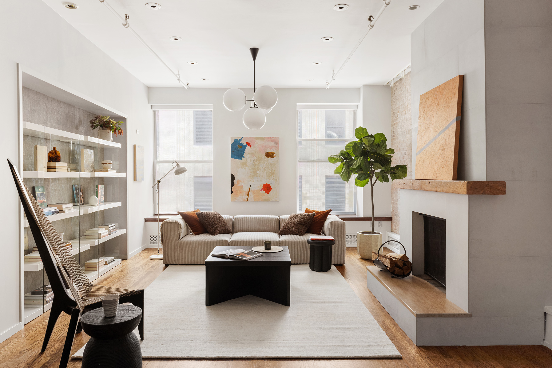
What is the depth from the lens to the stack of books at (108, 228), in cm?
441.4
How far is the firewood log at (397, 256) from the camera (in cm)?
328.5
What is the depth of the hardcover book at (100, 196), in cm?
423.8
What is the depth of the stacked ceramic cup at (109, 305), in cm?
184.7
